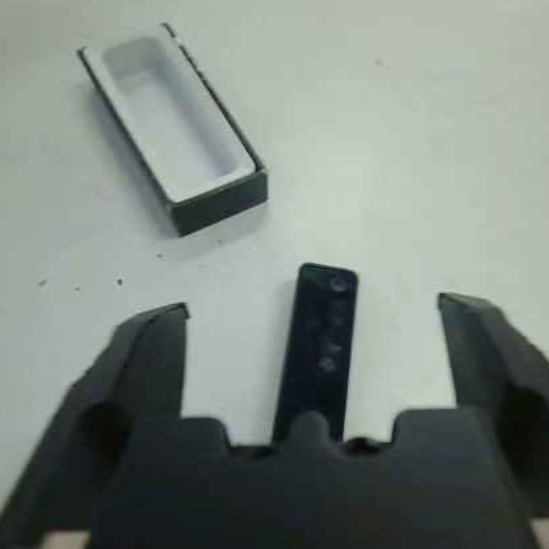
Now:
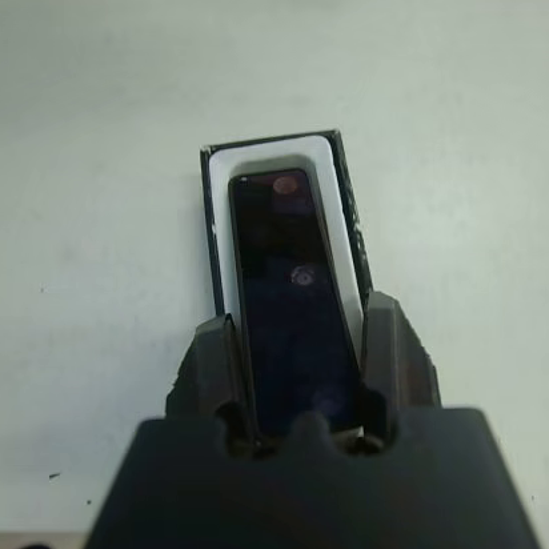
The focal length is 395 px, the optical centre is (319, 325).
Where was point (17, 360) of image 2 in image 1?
out of view
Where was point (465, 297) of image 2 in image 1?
[292, 112]
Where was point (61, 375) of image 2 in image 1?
[23, 227]
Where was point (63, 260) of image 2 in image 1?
out of view
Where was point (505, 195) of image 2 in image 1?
[298, 50]
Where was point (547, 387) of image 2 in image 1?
[360, 149]
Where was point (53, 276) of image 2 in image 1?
out of view
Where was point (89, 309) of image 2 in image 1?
[28, 183]
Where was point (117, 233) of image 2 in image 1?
[30, 133]
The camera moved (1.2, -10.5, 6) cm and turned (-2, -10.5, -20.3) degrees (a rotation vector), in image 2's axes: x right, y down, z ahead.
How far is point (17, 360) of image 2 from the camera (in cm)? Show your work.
In image 1: out of view, so can't triangulate
Estimated depth ~ 13.4 cm
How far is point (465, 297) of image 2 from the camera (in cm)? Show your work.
In image 1: (292, 112)
Lens distortion: small
Corrected for the turn = (292, 112) rotated by (2, 10.5, 20.3) degrees = (445, 106)
Shift in y = 106 - 297 = -191 px
Pixels from centre = 106 - 325 = -219 px
Depth = (focal length * move down - pixels from centre * move ahead) / shift = (395 * (-10.5) - (-219) * 6) / (-191) = (-4147.5 - (-1314)) / (-191) = -2833.5 / (-191) = 14.8 cm
